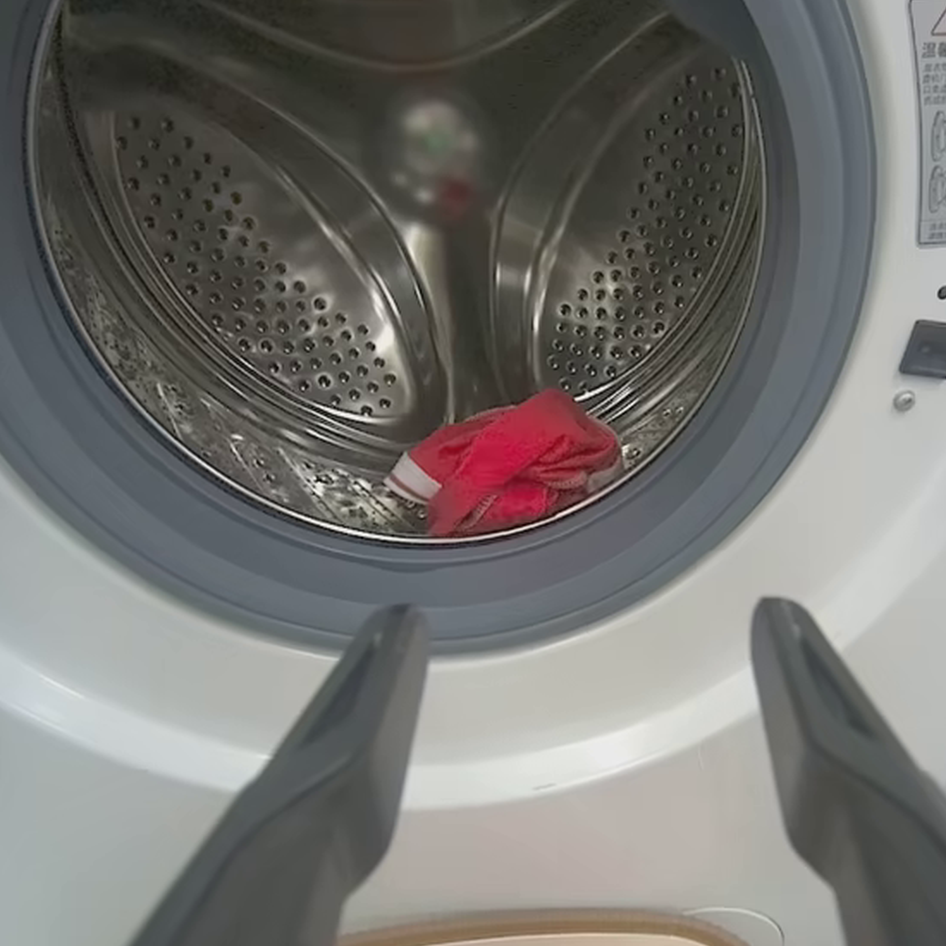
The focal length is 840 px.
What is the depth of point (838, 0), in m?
0.25
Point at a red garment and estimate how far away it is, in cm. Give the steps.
Location: (513, 463)
Endpoints: (418, 502), (606, 428)
Span in pixels = √((606 - 418)² + (502 - 428)²) = 202 px
True span ≈ 10.0 cm
Distance = focal length · true span / span in pixels = 840 · 10.0 / 202 = 41.6 cm
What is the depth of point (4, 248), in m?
0.28
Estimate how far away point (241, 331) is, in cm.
60.0
